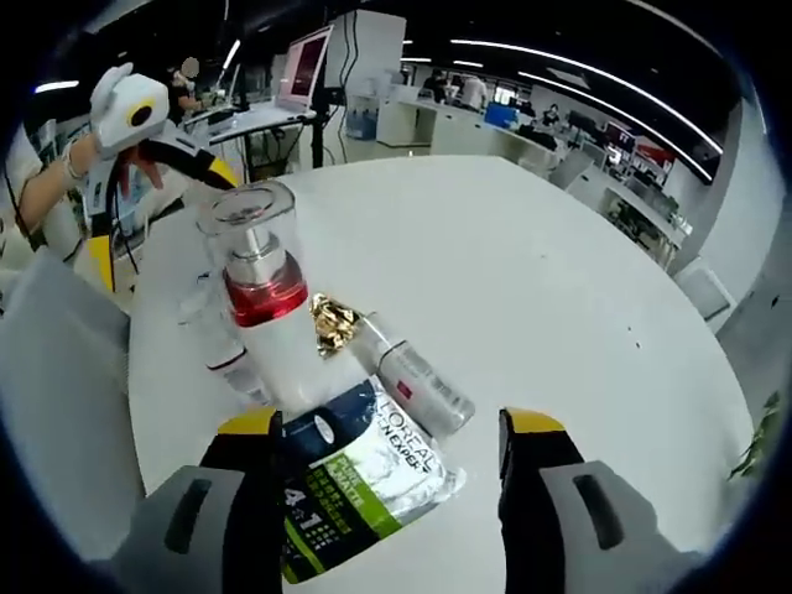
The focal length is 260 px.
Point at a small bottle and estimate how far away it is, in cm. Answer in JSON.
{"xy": [422, 392], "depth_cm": 18.2}
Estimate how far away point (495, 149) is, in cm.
207.0
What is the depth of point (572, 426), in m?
0.189
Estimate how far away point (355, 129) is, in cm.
313.0
